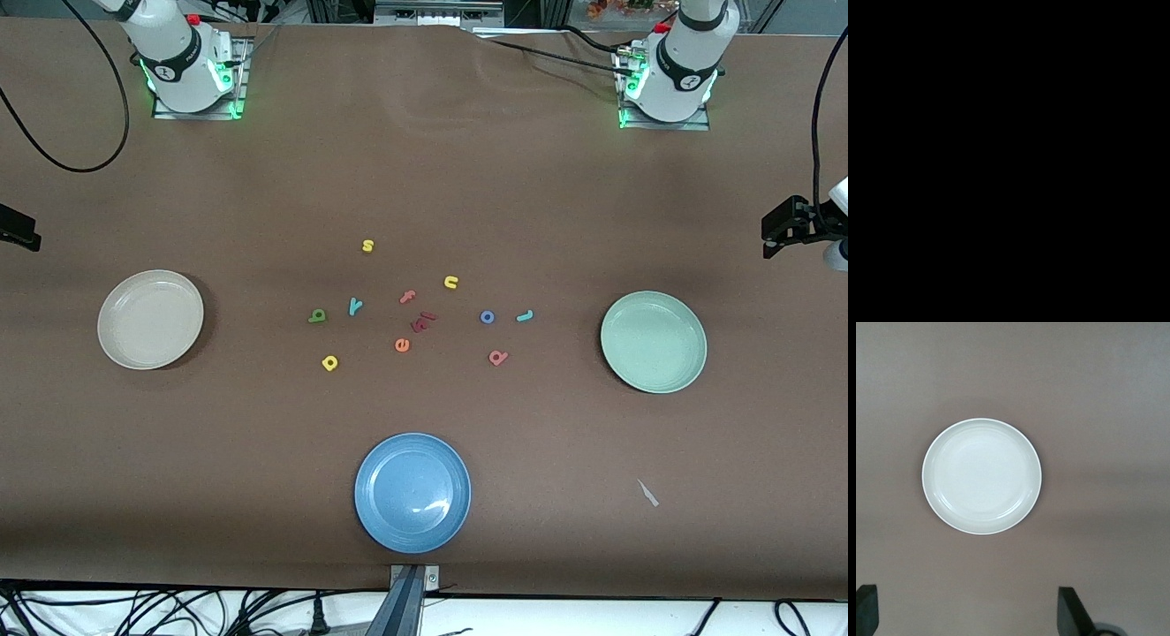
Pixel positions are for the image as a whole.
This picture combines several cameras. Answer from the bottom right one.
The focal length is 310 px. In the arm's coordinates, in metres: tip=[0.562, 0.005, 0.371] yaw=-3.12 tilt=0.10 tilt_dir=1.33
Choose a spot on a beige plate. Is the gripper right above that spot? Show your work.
Beige plate: at (981, 476)
Going straight down, the gripper lands at: (987, 471)
Offset right in the picture ≈ -0.011 m
Offset up in the picture ≈ -0.007 m
Picture right, in the arm's axes = (cos(yaw), sin(yaw)) = (cos(-3.12), sin(-3.12)) = (-1.000, -0.022)
Picture up, in the arm's axes = (-sin(yaw), cos(yaw)) = (0.022, -1.000)
Move = offset right × picture right + offset up × picture up = -0.011 × (-1.000, -0.022) + (-0.007) × (0.022, -1.000) = (0.011, 0.007) m
Target = tip + move = (0.562, 0.005) + (0.011, 0.007) = (0.573, 0.012) m
Distance to move = √(0.011² + 0.007²) = 0.013 m
Lined up (within 0.02 m)? 0.013 < 0.02, so yes
